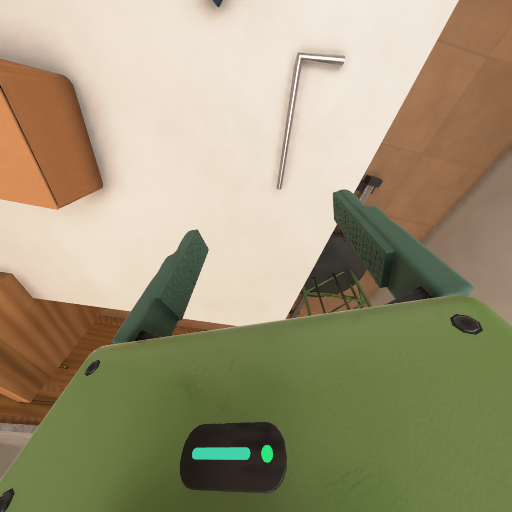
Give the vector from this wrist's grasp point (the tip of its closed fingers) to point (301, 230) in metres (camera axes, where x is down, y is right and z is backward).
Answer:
(-0.031, 0.094, -0.259)

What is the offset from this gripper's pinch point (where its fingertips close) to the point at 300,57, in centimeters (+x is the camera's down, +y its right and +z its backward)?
(-23.0, 5.1, -9.2)

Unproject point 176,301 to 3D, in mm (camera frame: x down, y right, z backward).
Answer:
(26, -46, -105)

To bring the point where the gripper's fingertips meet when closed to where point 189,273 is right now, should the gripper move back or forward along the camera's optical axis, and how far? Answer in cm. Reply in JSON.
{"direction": "back", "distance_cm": 2.1}

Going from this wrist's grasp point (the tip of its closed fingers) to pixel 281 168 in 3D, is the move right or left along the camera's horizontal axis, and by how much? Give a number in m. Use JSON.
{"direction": "right", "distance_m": 0.038}

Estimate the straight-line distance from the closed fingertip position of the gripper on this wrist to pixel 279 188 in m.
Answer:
0.22

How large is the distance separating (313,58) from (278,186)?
165mm

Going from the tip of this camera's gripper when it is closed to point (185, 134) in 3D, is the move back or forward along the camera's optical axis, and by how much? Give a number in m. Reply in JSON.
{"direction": "forward", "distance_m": 0.154}

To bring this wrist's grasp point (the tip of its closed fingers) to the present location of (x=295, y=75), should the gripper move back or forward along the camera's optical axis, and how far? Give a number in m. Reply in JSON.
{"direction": "forward", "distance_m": 0.102}

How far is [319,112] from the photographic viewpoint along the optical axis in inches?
10.89

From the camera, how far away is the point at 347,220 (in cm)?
10.9

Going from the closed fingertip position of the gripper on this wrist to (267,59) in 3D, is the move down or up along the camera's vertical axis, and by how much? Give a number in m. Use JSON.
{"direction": "up", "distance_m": 0.237}

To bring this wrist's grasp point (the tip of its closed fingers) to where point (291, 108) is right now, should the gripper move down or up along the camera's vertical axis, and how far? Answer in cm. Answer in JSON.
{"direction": "up", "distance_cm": 19.0}

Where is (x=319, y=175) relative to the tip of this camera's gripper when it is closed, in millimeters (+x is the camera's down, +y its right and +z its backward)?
(-121, 109, -188)

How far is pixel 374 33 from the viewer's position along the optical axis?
8.97 inches

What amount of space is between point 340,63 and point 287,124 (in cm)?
8.9

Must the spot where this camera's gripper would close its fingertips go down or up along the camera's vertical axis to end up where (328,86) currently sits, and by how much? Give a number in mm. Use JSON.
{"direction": "up", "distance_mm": 214}

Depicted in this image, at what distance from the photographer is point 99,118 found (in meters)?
0.29

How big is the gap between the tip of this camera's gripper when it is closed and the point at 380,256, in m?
0.09
